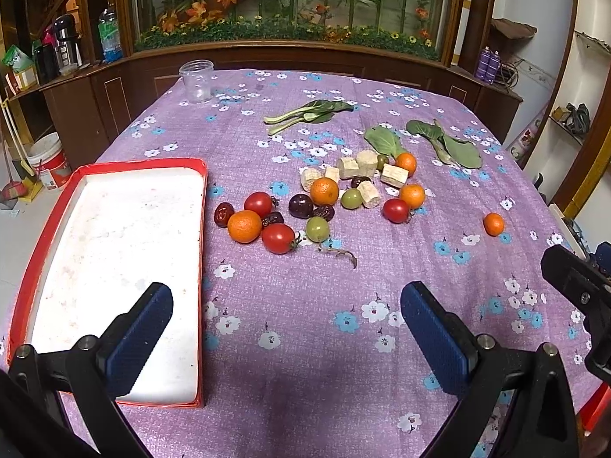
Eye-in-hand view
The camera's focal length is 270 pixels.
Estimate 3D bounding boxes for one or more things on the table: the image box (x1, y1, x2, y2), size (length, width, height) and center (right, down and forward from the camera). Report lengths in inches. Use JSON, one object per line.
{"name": "red cherry tomato", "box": [261, 223, 297, 254], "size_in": [1.2, 1.0, 0.9], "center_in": [-1.1, 0.5, 10.9]}
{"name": "small orange fruit", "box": [227, 210, 262, 244], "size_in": [1.2, 1.0, 1.1], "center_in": [-2.5, 0.1, 11.0]}
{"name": "small orange fruit", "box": [310, 177, 339, 206], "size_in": [1.2, 0.8, 1.2], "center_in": [0.9, -1.5, 12.8]}

